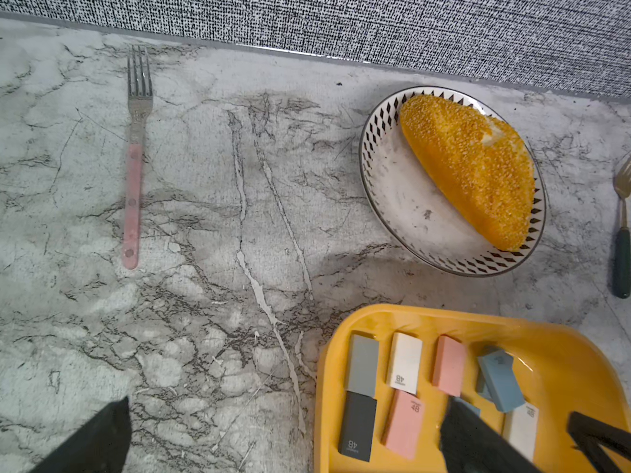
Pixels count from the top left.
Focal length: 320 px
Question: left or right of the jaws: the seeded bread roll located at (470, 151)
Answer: right

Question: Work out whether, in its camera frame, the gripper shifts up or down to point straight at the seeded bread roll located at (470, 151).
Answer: up

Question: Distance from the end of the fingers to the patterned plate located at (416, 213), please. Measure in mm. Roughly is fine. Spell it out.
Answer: two hundred ninety millimetres

